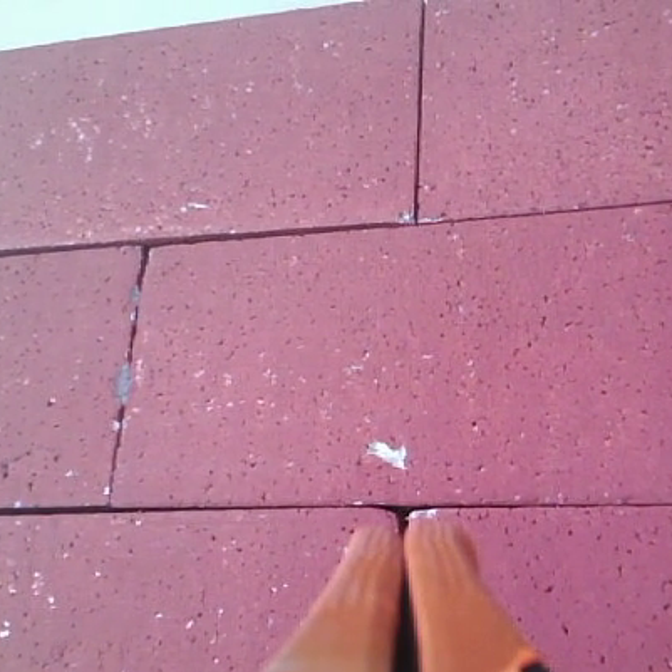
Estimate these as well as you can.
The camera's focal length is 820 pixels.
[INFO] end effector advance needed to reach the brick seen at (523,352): 0.200 metres
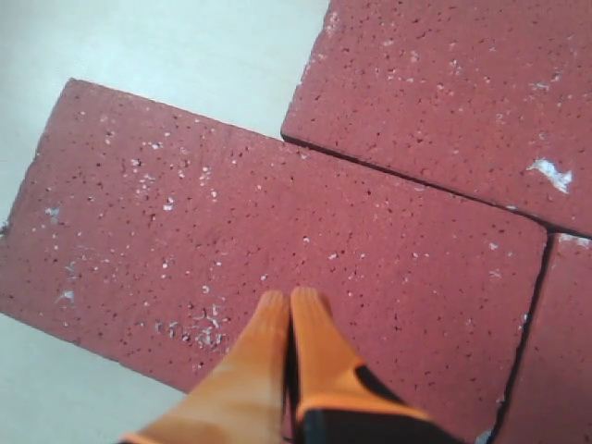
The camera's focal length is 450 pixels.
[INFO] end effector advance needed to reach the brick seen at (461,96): 0.104 metres
